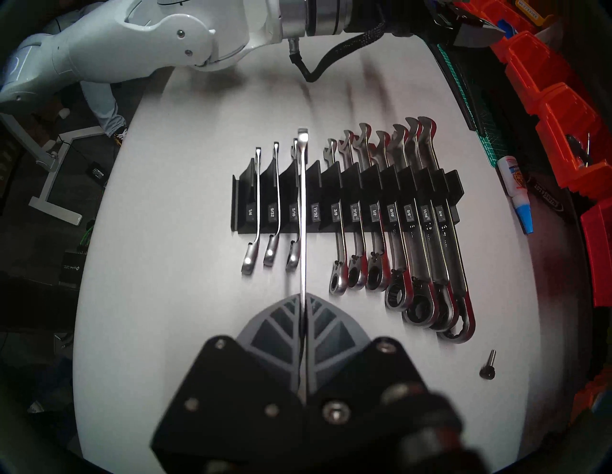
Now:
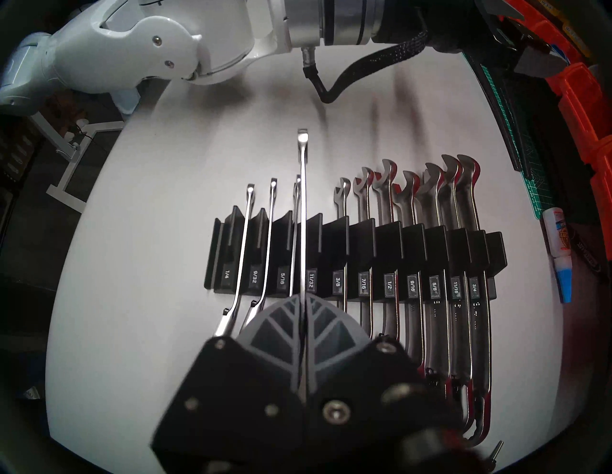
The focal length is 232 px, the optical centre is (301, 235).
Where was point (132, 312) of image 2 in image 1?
[168, 258]
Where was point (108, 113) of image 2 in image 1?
[82, 120]
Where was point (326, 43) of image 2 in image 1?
[309, 34]
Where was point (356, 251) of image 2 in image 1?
[347, 188]
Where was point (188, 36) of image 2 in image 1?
[206, 30]
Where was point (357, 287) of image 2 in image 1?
[350, 215]
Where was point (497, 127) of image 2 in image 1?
[453, 96]
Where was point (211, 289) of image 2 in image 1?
[235, 231]
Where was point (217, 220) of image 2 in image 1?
[234, 176]
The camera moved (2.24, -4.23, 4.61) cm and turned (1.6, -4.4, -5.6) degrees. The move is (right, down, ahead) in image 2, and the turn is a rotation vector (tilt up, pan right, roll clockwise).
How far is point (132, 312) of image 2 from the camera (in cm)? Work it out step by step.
In image 1: (168, 258)
Lens distortion: too large to triangulate
Depth by eye ≈ 15.7 cm
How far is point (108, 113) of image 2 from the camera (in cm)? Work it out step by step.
In image 1: (82, 120)
Lens distortion: too large to triangulate
Depth by eye ≈ 119.4 cm
